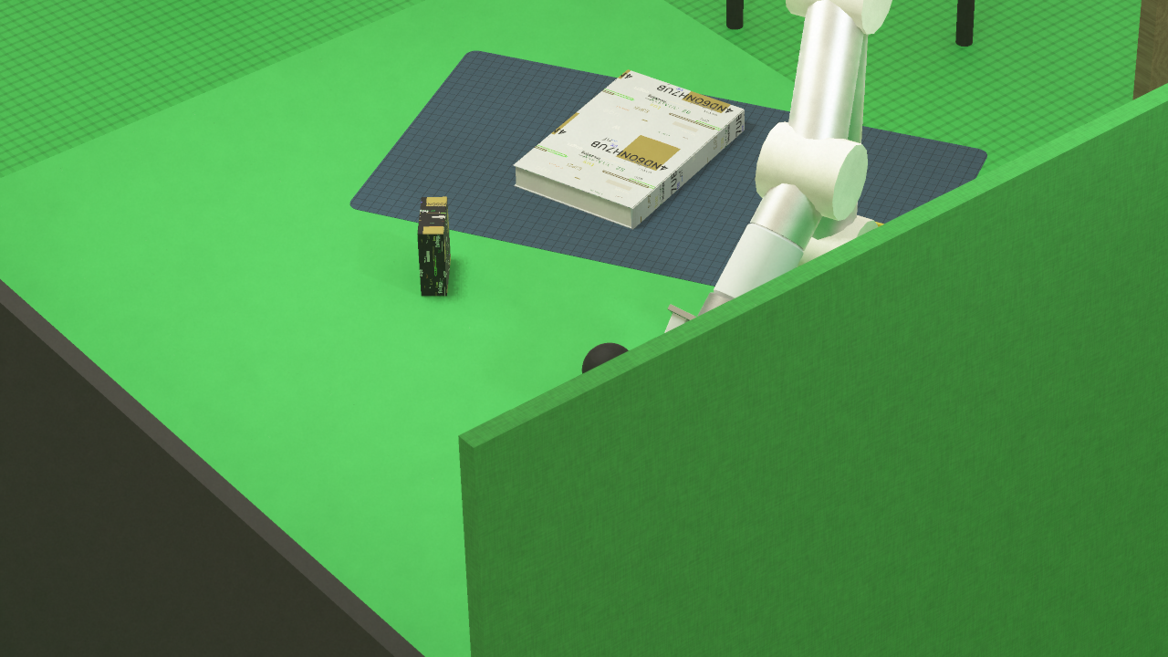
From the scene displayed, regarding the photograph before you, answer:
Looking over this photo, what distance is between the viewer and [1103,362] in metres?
3.14

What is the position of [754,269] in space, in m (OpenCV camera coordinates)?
(0.158, -0.055, 3.186)

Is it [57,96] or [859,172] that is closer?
[859,172]

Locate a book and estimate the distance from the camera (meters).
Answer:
[629,149], 3.834 meters

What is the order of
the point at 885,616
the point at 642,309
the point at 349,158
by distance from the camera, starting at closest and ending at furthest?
the point at 885,616 < the point at 642,309 < the point at 349,158

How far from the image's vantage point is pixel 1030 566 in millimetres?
3226

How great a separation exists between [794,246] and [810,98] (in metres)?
0.14

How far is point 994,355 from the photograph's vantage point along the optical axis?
3.02 meters

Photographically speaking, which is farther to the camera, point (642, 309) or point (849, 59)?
point (642, 309)

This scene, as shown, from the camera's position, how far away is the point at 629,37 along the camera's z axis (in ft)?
13.37

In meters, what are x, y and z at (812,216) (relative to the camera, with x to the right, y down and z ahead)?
(0.214, -0.104, 3.199)

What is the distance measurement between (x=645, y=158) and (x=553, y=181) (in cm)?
10.9

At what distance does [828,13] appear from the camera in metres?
3.22

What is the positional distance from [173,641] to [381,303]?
20.01 inches

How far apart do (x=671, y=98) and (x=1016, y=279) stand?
0.99 metres

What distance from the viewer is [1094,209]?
301.7cm

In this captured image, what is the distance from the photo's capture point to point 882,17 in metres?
3.26

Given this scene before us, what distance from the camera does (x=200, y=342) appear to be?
11.851ft
